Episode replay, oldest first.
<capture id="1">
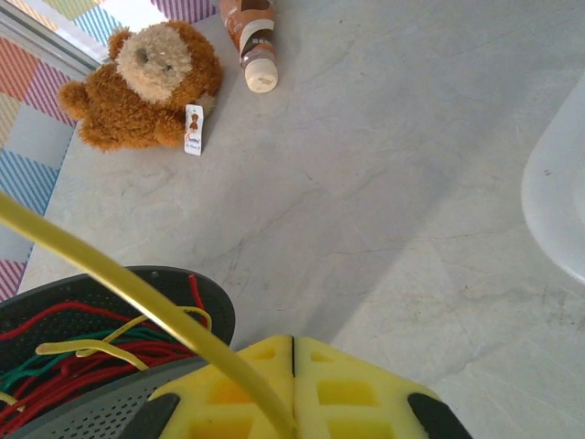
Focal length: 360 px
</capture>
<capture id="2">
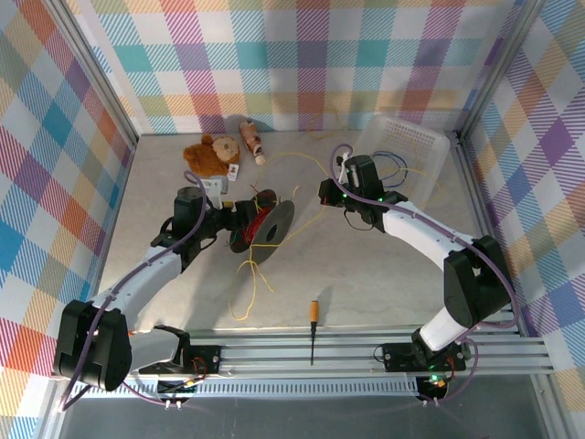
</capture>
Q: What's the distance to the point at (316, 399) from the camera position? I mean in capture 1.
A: 6.3 cm
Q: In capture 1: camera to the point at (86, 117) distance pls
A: 41.7 cm
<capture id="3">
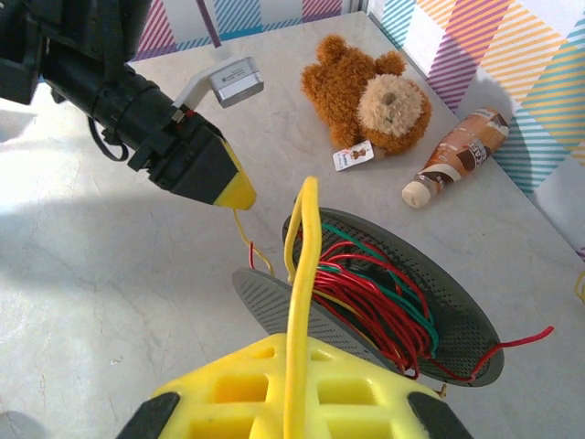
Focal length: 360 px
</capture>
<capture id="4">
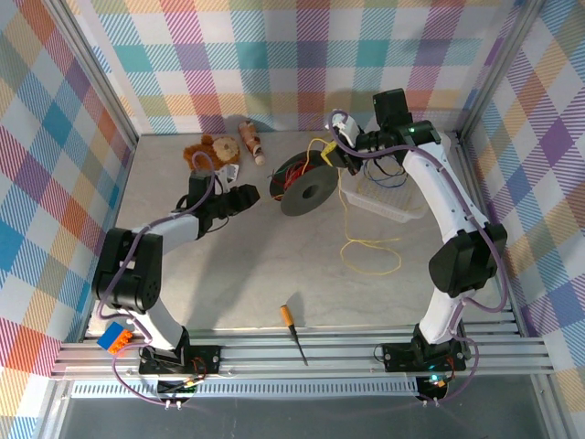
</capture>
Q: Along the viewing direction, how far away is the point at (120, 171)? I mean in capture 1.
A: 50.0 cm
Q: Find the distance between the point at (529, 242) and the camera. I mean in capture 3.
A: 43.5 cm
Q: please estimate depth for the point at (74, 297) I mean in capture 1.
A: 19.2 cm
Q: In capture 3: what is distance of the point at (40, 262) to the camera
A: 43.4 cm
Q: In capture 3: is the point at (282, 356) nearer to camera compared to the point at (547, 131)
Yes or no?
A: yes
